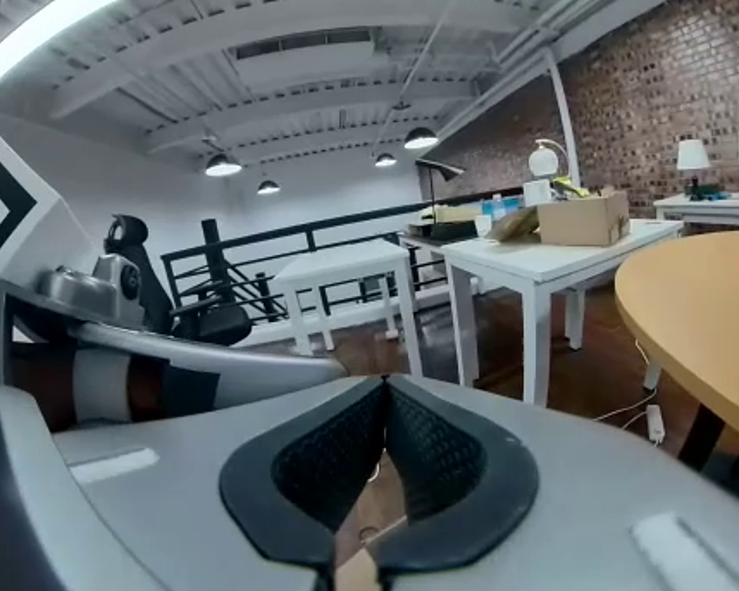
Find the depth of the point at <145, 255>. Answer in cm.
roughly 125.6 cm

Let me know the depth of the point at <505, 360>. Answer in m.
roughly 1.381 m

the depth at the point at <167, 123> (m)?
roughly 2.761 m

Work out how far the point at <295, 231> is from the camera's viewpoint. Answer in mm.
roughly 2151 mm

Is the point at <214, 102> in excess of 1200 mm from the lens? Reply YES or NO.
YES

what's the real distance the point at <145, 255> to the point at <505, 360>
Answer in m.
roughly 2.171 m

